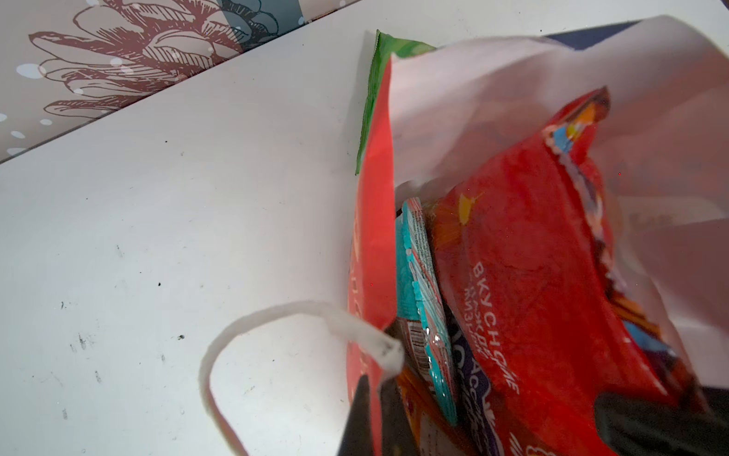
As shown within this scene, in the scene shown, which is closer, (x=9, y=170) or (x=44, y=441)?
(x=44, y=441)

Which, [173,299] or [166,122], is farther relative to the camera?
[166,122]

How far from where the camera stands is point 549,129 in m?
0.10

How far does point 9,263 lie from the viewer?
1.131 ft

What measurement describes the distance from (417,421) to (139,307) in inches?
12.62

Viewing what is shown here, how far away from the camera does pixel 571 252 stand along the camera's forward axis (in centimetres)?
10.0

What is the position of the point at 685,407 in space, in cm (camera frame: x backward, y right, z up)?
(-7.3, 7.6, -3.9)

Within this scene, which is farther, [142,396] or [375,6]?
[375,6]

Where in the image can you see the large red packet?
[533, 252]

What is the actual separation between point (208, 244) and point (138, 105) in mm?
183

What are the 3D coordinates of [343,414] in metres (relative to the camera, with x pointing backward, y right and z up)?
(-0.320, -0.020, -0.171)

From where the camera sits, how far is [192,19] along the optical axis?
0.34 m

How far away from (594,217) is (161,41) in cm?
43.3

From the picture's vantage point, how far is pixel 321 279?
0.34 m

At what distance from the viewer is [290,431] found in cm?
31.8

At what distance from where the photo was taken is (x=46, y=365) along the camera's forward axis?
32.9cm

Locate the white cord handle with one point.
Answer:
[207,372]

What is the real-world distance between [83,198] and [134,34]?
0.18 meters

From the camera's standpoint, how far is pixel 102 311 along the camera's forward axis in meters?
0.34
